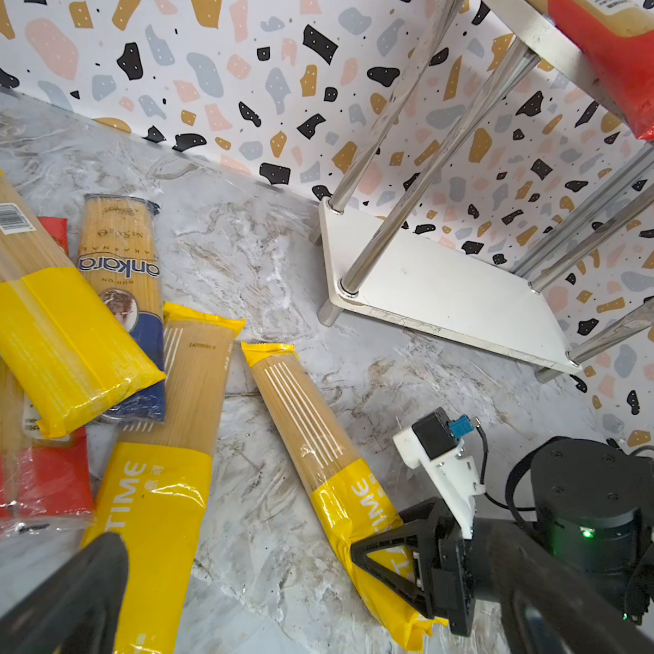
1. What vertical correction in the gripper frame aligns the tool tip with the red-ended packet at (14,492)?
10.3 cm down
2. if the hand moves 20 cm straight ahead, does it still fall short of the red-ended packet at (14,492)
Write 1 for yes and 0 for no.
0
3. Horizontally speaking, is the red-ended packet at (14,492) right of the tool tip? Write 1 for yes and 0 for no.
0
